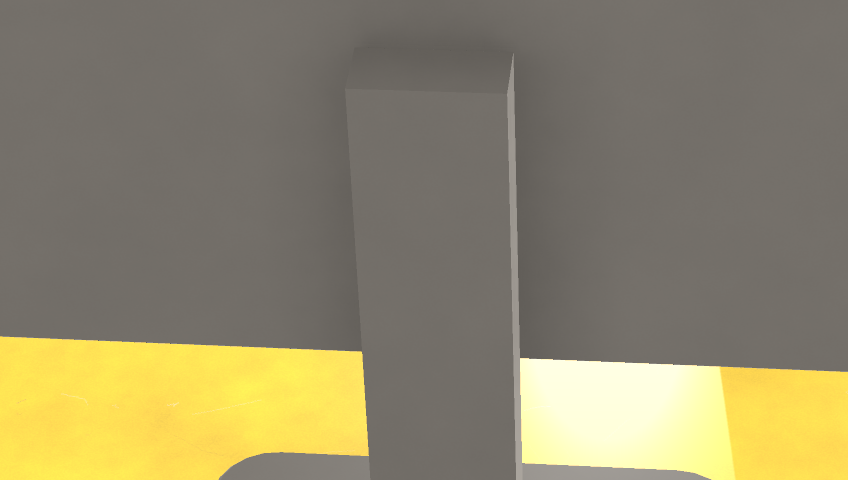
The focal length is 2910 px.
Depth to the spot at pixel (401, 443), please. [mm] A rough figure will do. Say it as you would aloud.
One thousand eighty-one millimetres
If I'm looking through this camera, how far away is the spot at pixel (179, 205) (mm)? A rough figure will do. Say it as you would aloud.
One thousand fifty-seven millimetres
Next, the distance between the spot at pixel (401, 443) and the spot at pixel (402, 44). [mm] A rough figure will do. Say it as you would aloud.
One hundred sixty-three millimetres
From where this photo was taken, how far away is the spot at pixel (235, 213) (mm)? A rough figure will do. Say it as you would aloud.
One thousand fifty-seven millimetres
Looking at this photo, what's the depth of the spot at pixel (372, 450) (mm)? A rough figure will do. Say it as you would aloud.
One thousand eighty-five millimetres
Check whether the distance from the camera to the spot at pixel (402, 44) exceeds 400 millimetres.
Yes
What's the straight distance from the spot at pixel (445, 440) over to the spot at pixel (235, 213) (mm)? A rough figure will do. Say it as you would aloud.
One hundred fifteen millimetres
